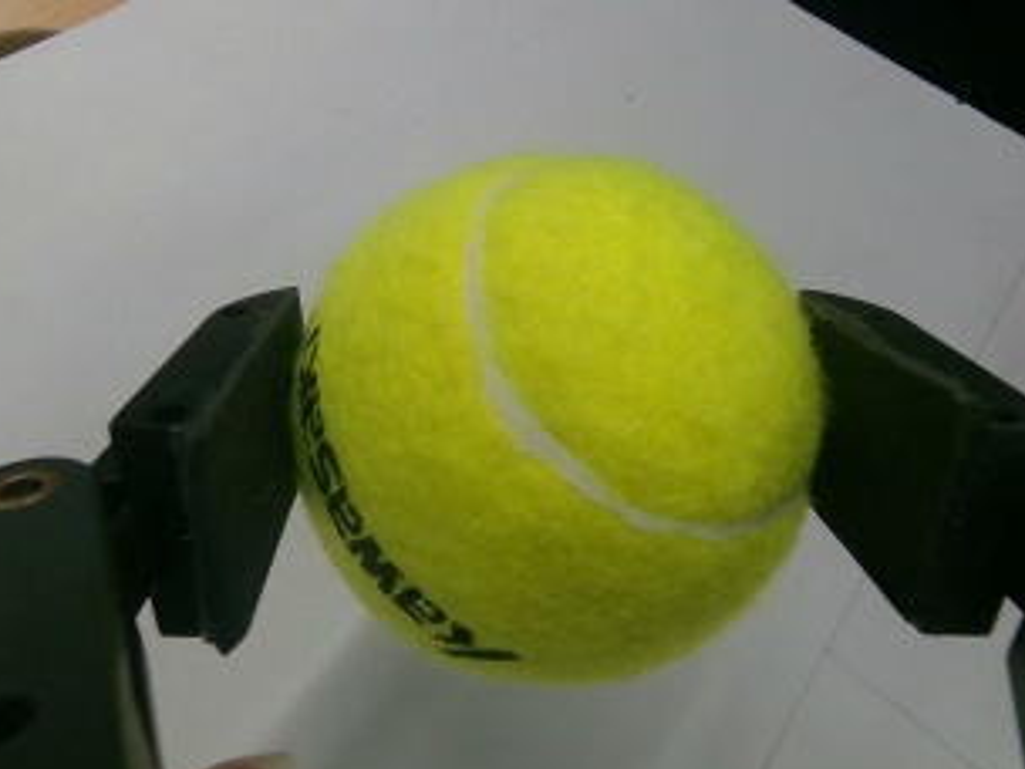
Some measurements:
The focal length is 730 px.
How wide is the tennis ball, so I know how far to open the claw? Use m.
=> About 0.066 metres
How much distance separates the camera from the tennis ball? Use m.
=> About 0.077 metres
